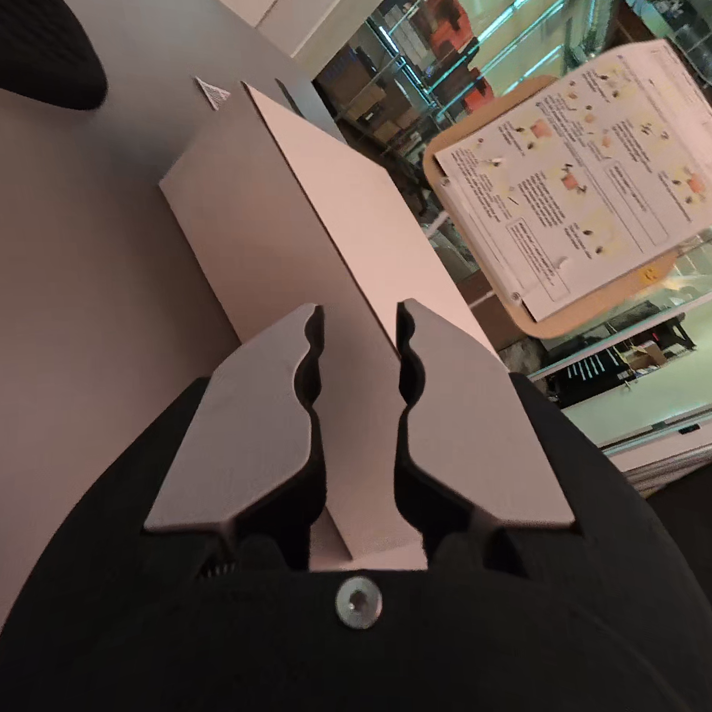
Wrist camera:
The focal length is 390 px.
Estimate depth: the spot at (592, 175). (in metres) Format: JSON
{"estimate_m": 0.517}
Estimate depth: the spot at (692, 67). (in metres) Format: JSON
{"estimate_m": 3.313}
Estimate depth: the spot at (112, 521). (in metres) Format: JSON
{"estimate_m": 0.067}
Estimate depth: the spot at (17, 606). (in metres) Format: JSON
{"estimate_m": 0.057}
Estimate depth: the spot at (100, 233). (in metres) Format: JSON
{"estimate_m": 0.236}
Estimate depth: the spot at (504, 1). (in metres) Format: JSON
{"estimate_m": 4.147}
